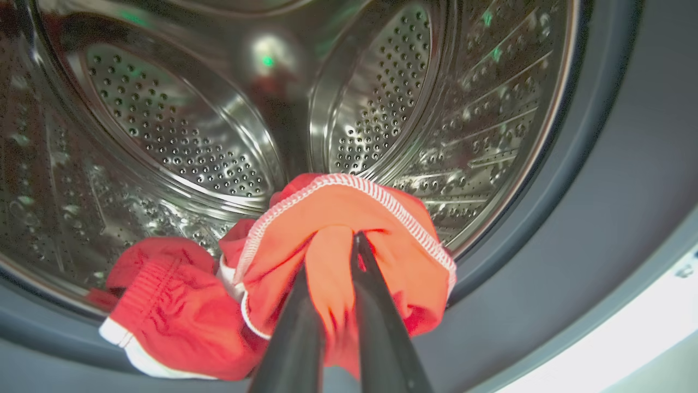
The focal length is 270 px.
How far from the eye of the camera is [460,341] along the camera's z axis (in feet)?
0.665

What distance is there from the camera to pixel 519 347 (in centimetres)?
17.5

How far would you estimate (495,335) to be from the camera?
7.48 inches
